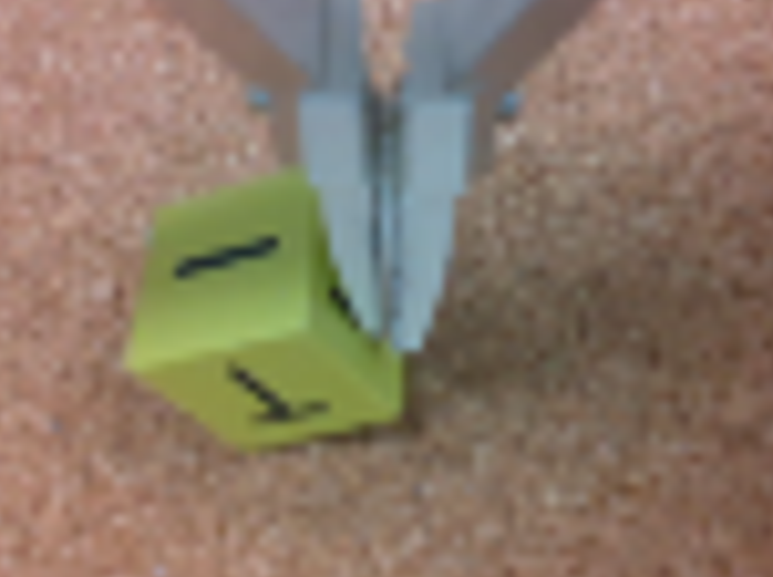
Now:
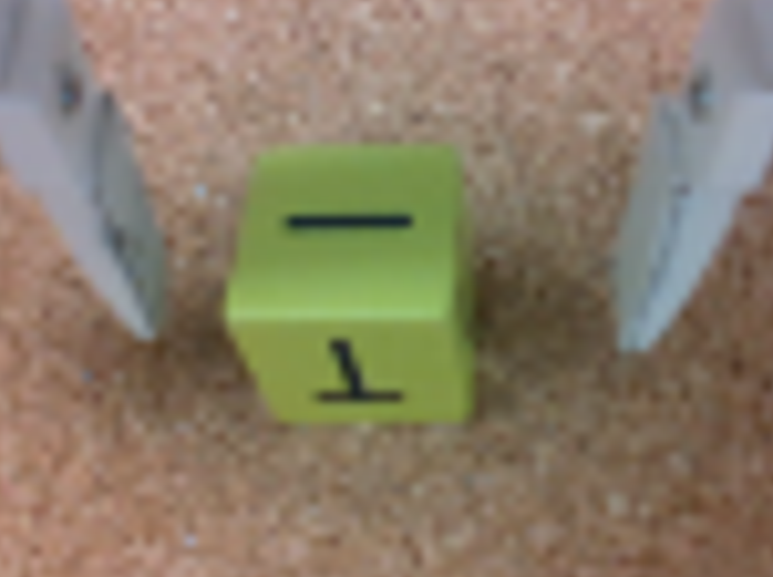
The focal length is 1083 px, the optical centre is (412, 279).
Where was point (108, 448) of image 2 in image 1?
[79, 489]
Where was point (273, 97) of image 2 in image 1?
[210, 142]
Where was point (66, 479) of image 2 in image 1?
[45, 521]
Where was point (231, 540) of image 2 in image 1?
[200, 566]
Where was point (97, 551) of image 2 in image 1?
out of view
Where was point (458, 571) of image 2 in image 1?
[411, 574]
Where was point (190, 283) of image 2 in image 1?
hidden
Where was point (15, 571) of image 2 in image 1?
out of view
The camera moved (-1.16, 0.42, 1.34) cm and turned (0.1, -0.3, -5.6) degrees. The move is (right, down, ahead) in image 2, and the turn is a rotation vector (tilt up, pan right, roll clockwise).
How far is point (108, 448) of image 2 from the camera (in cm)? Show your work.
Match in image 1: (79, 489)
Lens distortion: small
Corrected for the turn = (79, 489) rotated by (-0.1, 0.3, 5.6) degrees = (66, 457)
Shift in x = 66 − 108 = -42 px
Pixels from centre = 66 − 412 = -346 px
Depth = (focal length × move right − pixels from centre × move ahead) ÷ shift = (1083 × (-1.16) − (-346) × 1.34) ÷ (-42) = (-1256.28 − (-463.64)) ÷ (-42) = -792.64 ÷ (-42) = 18.9 cm
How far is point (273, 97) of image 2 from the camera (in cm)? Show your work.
Match in image 1: (210, 142)
Lens distortion: small
Corrected for the turn = (210, 142) rotated by (-0.1, 0.3, 5.6) degrees = (230, 125)
Shift in x = 230 − 273 = -43 px
Pixels from centre = 230 − 412 = -182 px
Depth = (focal length × move right − pixels from centre × move ahead) ÷ shift = (1083 × (-1.16) − (-182) × 1.34) ÷ (-43) = (-1256.28 − (-243.88)) ÷ (-43) = -1012.4 ÷ (-43) = 23.5 cm
